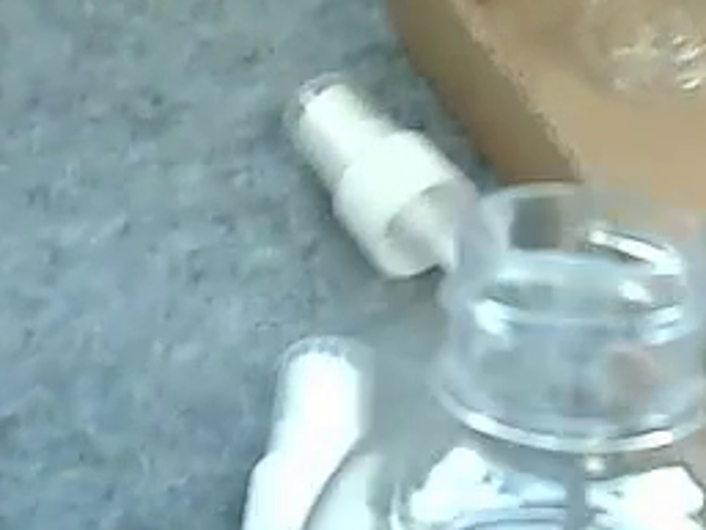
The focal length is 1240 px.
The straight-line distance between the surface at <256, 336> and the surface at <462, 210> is 4.7 cm.
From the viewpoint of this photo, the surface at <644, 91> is 25.6 cm away.
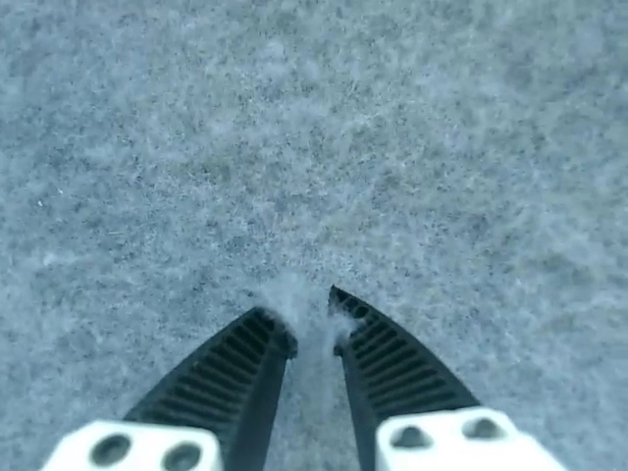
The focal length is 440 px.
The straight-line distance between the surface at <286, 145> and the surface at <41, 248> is 8.8 cm.
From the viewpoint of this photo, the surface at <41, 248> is 14.8 cm away.
